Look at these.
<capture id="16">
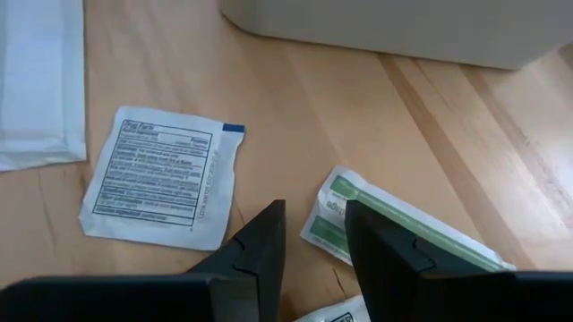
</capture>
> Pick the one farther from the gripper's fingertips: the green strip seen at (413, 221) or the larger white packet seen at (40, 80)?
the larger white packet
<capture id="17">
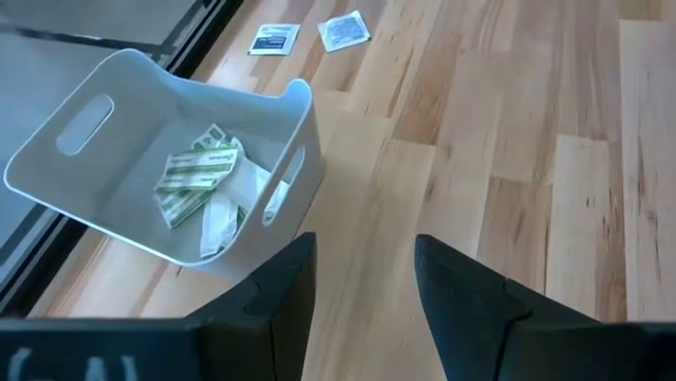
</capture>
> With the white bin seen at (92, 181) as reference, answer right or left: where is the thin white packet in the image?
right
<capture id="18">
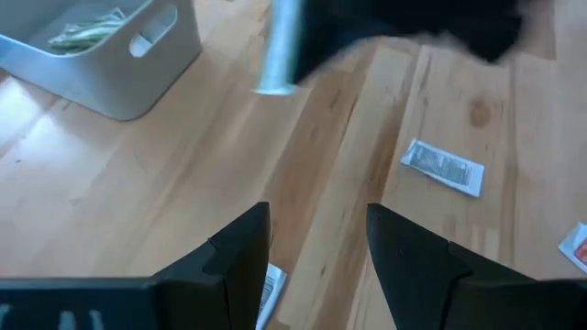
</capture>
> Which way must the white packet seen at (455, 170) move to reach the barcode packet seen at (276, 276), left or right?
left
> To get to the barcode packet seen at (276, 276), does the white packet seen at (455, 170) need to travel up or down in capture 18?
down
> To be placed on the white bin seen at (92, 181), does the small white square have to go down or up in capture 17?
down
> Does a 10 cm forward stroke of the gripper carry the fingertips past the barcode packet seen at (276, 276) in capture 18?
yes
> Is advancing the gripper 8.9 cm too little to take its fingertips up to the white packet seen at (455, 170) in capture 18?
yes
